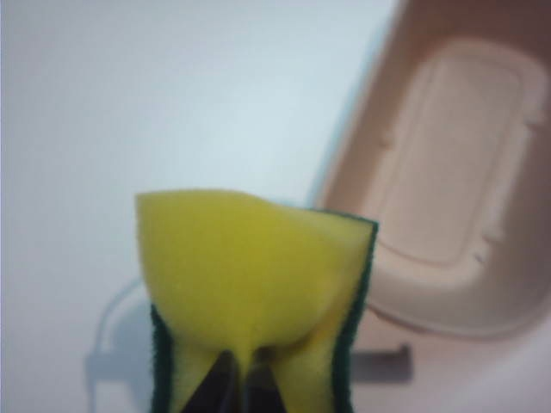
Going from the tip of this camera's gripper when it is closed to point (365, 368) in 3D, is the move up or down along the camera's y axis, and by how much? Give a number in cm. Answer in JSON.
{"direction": "down", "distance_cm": 5.1}

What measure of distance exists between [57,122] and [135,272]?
4.53 inches

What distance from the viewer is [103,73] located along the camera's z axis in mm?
260

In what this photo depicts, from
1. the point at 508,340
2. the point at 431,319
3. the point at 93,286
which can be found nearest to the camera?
the point at 431,319

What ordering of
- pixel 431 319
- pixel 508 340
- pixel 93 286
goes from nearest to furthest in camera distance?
1. pixel 431 319
2. pixel 508 340
3. pixel 93 286

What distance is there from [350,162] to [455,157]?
0.223ft

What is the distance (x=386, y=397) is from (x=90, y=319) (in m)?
0.180

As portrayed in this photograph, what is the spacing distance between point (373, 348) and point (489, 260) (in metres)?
0.079

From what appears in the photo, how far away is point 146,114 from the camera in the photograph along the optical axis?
9.94 inches

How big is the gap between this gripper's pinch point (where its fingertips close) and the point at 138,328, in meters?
0.166

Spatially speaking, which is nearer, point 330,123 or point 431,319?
point 431,319

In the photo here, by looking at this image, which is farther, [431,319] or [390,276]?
[390,276]

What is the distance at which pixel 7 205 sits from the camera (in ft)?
0.849

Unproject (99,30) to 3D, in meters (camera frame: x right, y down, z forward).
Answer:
(-0.124, -0.120, 0.265)

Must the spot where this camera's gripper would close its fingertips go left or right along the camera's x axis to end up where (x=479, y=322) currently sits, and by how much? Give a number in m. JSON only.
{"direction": "right", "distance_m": 0.101}

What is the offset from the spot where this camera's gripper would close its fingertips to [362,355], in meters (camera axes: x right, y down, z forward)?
(0.054, 0.044, 0.123)

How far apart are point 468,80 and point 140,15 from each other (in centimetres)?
21.2

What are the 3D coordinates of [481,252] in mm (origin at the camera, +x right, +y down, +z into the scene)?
(108, 24, 213)

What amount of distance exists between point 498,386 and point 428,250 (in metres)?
0.079

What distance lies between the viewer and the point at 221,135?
0.800 feet

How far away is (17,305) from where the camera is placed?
249 mm

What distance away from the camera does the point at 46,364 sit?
24.2 centimetres

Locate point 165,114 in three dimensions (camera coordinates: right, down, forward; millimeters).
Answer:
(-75, -59, 251)

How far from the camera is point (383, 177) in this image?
22.5 cm

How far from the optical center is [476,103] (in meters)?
0.223

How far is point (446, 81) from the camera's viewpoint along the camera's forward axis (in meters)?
0.227
